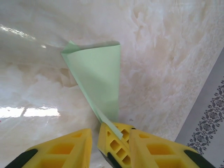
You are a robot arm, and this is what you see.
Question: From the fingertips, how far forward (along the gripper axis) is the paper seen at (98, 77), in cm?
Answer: ~9.1 cm

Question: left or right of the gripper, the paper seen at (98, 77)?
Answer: left

